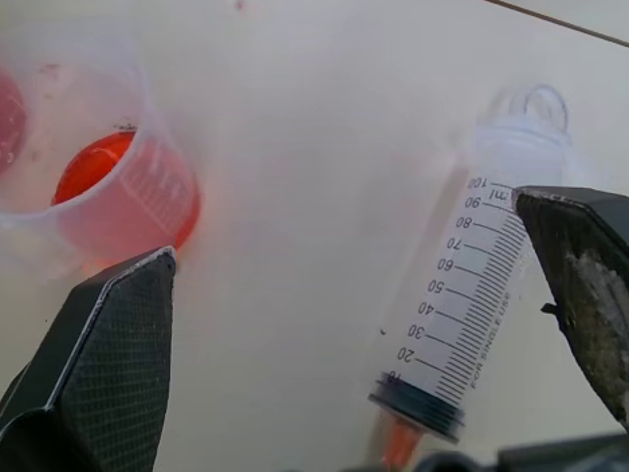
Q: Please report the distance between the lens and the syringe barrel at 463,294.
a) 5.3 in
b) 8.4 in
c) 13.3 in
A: b)
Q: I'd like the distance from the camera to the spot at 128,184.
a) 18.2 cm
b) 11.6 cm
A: a)
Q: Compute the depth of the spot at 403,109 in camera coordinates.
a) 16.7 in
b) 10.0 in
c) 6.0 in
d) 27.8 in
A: b)
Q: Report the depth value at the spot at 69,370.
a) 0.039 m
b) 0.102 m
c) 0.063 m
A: c)
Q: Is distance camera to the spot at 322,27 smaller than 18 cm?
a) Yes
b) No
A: b)
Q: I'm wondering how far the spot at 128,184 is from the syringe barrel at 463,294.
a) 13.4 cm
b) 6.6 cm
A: a)
